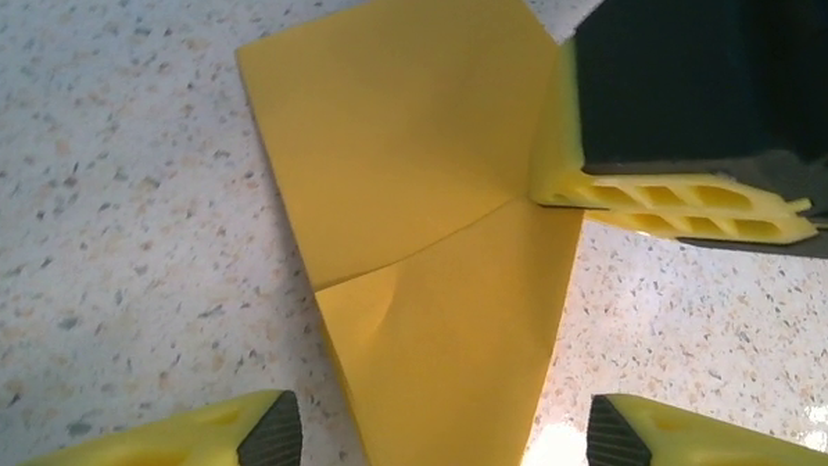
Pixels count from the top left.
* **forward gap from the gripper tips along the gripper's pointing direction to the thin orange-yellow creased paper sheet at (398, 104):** 12 cm
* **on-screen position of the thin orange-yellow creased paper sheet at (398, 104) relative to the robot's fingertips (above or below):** above
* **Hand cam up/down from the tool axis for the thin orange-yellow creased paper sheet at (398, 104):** up
